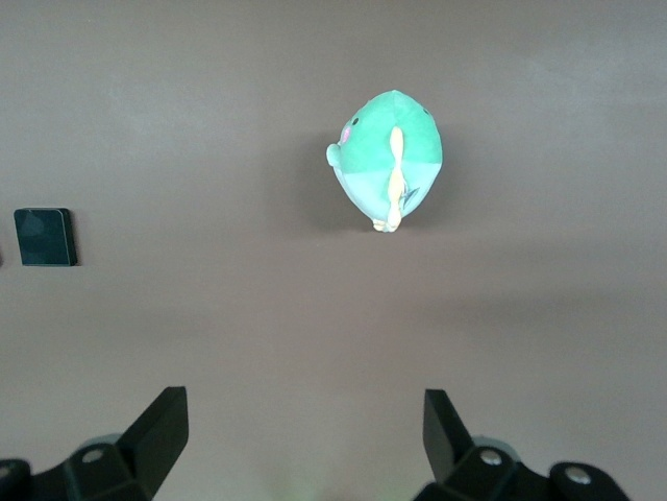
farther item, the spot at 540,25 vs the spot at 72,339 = the spot at 72,339
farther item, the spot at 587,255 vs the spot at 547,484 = the spot at 587,255
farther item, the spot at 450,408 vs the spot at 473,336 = the spot at 473,336
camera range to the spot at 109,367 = 63.3 cm
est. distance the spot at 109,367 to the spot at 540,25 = 78.7 cm
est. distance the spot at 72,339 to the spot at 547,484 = 70.6 cm
